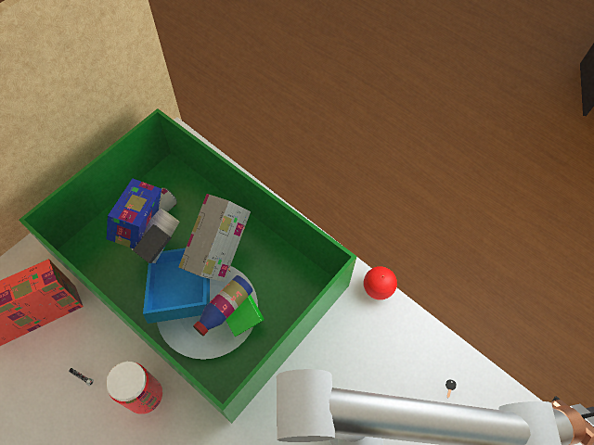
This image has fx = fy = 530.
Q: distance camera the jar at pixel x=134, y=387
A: 991 millimeters.
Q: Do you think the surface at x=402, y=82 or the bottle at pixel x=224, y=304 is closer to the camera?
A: The bottle at pixel x=224, y=304.
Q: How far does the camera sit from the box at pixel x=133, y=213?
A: 1119 millimeters.
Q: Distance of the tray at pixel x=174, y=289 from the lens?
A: 1191 millimeters.
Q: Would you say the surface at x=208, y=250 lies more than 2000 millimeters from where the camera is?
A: No.
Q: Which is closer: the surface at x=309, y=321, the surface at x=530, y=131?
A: The surface at x=309, y=321.
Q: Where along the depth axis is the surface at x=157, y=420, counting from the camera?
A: 1109 millimeters.
